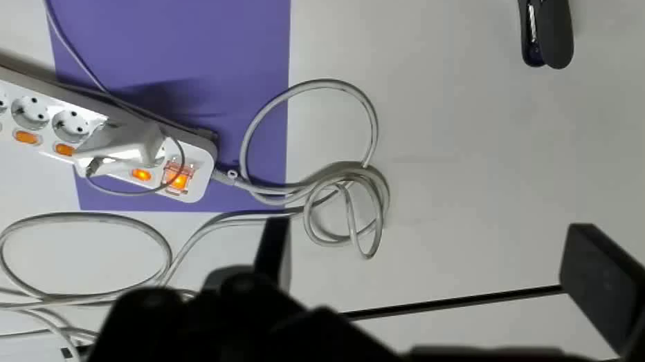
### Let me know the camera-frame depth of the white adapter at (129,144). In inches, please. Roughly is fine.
20 inches, roughly.

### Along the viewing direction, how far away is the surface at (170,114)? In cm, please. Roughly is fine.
About 61 centimetres.

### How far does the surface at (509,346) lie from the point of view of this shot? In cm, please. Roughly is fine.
Looks like 82 centimetres.

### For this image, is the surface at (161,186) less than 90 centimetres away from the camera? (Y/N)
Y

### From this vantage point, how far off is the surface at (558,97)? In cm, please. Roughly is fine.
I'd say 64 centimetres.

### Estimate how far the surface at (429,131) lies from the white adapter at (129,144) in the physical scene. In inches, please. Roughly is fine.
approx 14 inches

